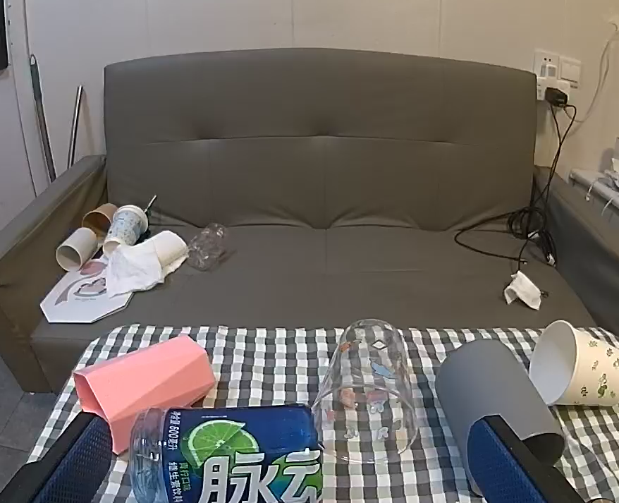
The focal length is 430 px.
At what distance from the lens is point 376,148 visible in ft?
3.485

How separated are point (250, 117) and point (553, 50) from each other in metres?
0.912

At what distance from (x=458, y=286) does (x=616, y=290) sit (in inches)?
14.03

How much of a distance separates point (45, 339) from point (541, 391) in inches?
32.81

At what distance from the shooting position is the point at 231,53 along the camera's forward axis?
3.310 feet

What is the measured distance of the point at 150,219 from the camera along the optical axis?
3.570ft

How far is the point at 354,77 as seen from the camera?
101.5 cm

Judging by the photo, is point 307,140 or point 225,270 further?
point 307,140

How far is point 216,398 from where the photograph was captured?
337 millimetres

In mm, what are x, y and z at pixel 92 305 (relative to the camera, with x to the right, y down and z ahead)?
(-435, 102, 790)

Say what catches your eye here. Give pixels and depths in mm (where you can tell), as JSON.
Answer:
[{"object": "clear glass", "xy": [369, 397]}, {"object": "white paper cup", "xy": [584, 365], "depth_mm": 286}, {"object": "blue cut bottle cup", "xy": [228, 461], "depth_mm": 216}, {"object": "grey cup", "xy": [499, 404], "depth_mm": 253}, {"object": "pink faceted cup", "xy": [143, 376], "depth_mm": 281}, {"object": "grey sofa", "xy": [319, 192], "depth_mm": 1095}]

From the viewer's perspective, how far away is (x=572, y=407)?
1.052ft

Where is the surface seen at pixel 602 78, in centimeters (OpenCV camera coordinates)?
(92.5, -56.9, 106.6)

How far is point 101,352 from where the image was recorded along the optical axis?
38.3 cm

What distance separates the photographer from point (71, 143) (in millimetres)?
1133

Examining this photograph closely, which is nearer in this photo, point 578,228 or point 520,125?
point 578,228

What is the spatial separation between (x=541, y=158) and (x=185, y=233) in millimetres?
1028

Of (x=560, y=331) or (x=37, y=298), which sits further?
(x=37, y=298)
